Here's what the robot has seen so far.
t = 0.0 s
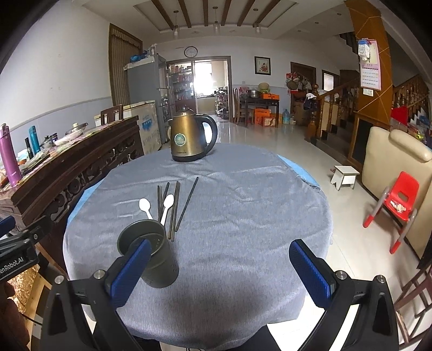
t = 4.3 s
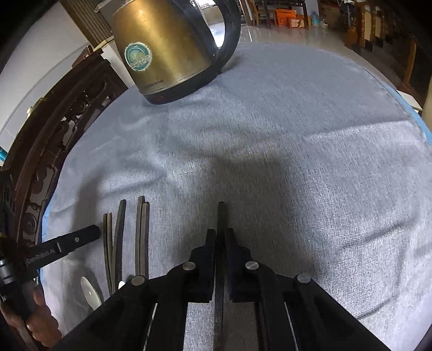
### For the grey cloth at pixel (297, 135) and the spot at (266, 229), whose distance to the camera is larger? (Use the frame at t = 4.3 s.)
The grey cloth at pixel (297, 135).

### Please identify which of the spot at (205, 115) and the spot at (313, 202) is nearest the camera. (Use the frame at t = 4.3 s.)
The spot at (313, 202).

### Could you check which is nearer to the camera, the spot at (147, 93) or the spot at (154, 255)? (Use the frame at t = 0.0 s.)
The spot at (154, 255).

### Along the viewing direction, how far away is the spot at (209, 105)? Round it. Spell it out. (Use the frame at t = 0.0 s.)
One hundred seventy-four inches.

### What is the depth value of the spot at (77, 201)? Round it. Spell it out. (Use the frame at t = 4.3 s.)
Eight inches.

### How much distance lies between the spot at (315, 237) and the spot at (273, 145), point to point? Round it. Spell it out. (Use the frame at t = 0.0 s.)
One hundred one inches.

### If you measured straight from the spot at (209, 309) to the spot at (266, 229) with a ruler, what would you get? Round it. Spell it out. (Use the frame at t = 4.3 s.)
Three inches.

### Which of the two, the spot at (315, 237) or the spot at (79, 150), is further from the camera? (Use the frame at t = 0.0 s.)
The spot at (79, 150).

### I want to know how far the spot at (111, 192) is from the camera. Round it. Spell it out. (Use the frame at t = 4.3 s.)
Seven inches.

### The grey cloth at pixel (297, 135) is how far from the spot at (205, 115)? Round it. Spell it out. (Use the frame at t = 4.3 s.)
Four inches.

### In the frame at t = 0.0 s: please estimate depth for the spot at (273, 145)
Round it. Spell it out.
One hundred three inches.

